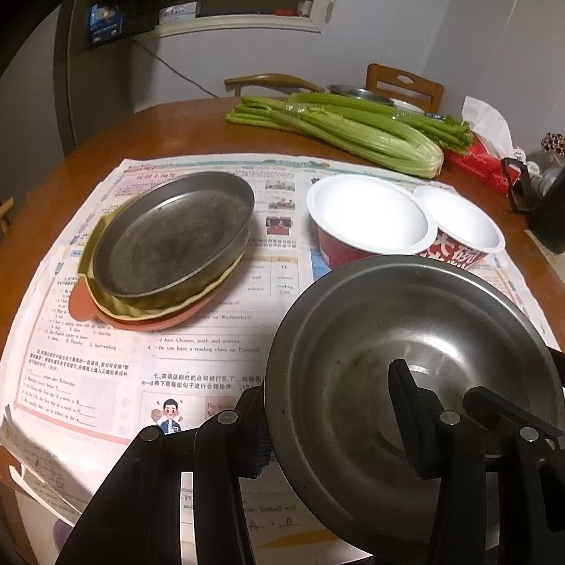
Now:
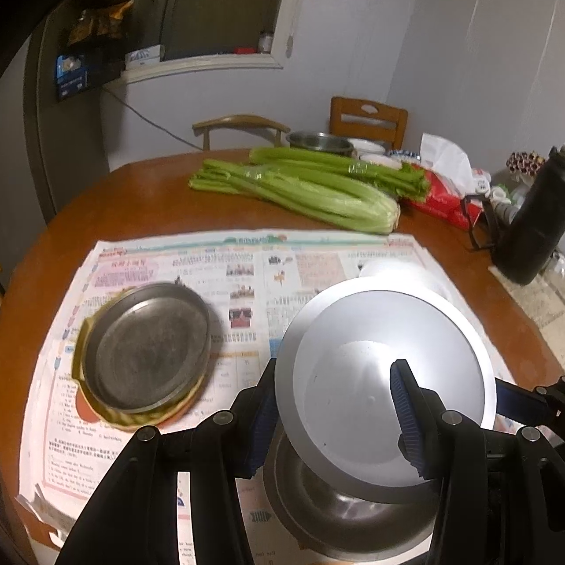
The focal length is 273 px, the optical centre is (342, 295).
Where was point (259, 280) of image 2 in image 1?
[300, 196]
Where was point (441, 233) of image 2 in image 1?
[479, 190]
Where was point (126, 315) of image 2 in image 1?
[151, 212]
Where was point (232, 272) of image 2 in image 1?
[271, 186]
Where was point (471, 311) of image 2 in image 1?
[512, 261]
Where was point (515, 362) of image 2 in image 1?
[554, 319]
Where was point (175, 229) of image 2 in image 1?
[209, 150]
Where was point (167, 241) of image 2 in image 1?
[200, 159]
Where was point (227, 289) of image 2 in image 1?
[265, 199]
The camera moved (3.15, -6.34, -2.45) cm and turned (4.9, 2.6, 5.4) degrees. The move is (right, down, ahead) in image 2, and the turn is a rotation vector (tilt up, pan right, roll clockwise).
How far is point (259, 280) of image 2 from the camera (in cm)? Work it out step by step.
Same point in image 1: (300, 196)
Lens distortion: too large to triangulate
Depth by eye ≈ 32.0 cm
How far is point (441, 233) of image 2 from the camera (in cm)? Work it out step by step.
Same point in image 1: (479, 190)
Lens distortion: too large to triangulate
Depth by eye ≈ 50.7 cm
